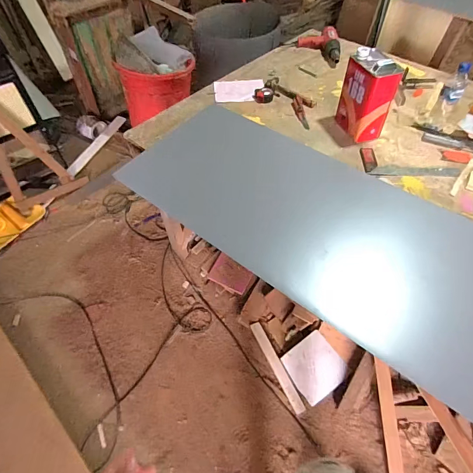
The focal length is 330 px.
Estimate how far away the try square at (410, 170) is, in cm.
111.5
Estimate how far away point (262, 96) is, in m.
1.357
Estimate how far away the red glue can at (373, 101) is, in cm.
113.7
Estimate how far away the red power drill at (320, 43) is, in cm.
157.9
